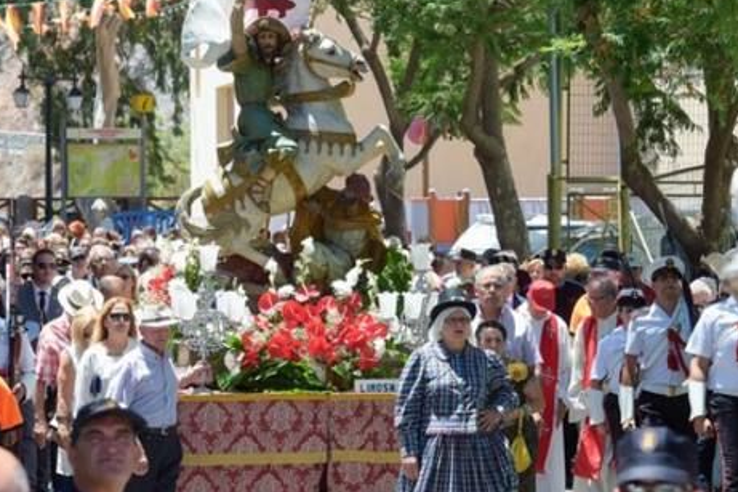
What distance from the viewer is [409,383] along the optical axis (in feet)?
45.7

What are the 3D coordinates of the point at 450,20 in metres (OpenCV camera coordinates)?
(0.90, -2.48, 29.36)

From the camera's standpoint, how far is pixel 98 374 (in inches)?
565

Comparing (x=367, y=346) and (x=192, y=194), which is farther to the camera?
(x=192, y=194)

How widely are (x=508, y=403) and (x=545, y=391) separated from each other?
274cm

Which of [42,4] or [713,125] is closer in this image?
[713,125]

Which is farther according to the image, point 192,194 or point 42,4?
point 42,4

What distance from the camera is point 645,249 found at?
2997 cm

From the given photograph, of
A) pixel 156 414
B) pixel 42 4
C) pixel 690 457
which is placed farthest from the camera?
pixel 42 4

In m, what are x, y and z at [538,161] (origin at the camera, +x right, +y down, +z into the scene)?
(3.86, -1.93, 60.89)

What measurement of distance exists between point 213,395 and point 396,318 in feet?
5.76

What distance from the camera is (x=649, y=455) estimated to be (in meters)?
5.88

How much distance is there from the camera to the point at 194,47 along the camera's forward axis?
19.3 m

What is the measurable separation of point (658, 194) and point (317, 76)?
8.20 metres

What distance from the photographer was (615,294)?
17.3 metres

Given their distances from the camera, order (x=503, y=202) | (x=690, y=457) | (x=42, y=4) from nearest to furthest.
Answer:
(x=690, y=457) < (x=503, y=202) < (x=42, y=4)

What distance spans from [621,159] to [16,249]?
6.33m

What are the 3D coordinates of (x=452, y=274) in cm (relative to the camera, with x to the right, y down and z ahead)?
(72, 25, 2325)

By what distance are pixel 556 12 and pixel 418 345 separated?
1064 cm

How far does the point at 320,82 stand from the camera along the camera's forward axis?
1824cm

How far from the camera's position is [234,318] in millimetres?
16739

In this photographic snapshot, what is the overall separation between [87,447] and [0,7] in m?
44.8

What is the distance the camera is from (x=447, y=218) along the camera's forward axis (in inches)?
2168
